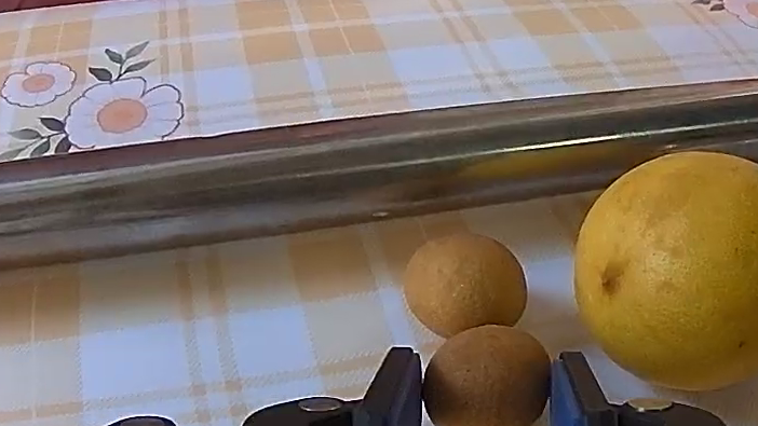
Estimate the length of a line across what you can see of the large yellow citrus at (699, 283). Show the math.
Physical span ~ 5.2 cm
Opposite edges: (699, 152), (699, 389)
Span in the image = 389 - 152 = 237 px
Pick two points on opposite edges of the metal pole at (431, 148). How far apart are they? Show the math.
Physical span ~ 2.7 cm
Opposite edges: (426, 110), (440, 211)
Span in the image = sqrt((440 - 426)**2 + (211 - 110)**2) = 102 px
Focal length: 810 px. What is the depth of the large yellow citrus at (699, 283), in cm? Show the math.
Depth = focal length * physical span / span in the image = 810 * 5.2 / 237 = 17.8 cm
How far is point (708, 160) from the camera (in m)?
0.177
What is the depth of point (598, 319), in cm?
17.3
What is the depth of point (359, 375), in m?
0.182
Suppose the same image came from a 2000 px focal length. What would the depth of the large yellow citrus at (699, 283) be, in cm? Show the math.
Depth = focal length * physical span / span in the image = 2000 * 5.2 / 237 = 43.9 cm
